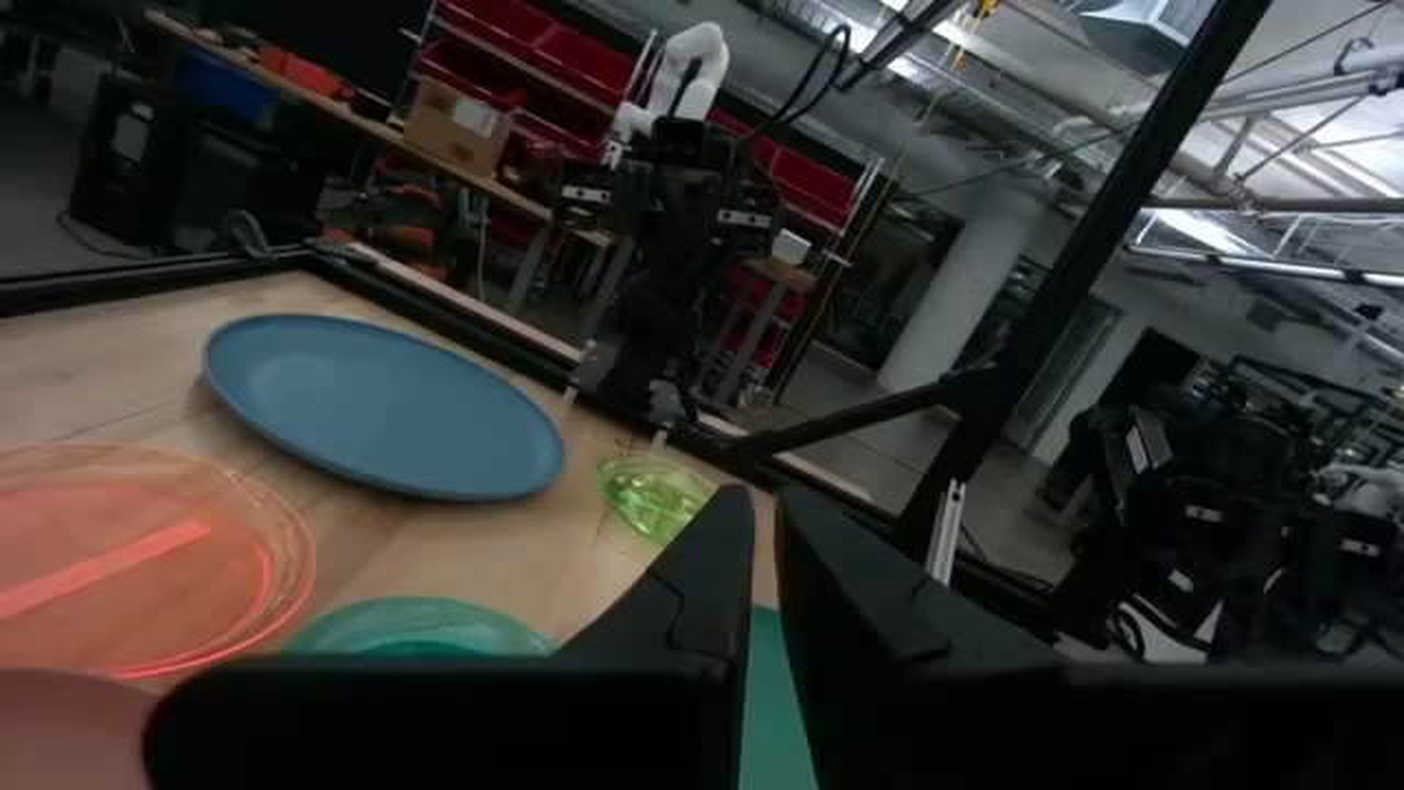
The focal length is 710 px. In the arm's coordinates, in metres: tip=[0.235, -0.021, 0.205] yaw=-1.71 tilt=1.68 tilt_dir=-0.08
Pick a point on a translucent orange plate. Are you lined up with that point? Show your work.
Translucent orange plate: pixel (159, 558)
Going straight down, the gripper lands: below the picture
Error right in the picture ≈ -0.184 m
Error up in the picture ≈ 0.199 m
Picture right, in the arm's axes = (cos(yaw), sin(yaw)) = (cos(-1.71), sin(-1.71)) = (-0.139, -0.990)
Picture up, in the arm's axes = (-sin(yaw), cos(yaw)) = (0.990, -0.139)
Move = error right × picture right + error up × picture up = -0.184 × (-0.139, -0.990) + 0.199 × (0.990, -0.139) = (0.223, 0.154) m
Target = tip + move = (0.235, -0.021) + (0.223, 0.154) = (0.458, 0.133) m
Distance to move = √(0.223² + 0.154²) = 0.271 m
Lined up (within 0.02 m)? 0.271 ≥ 0.02, so no
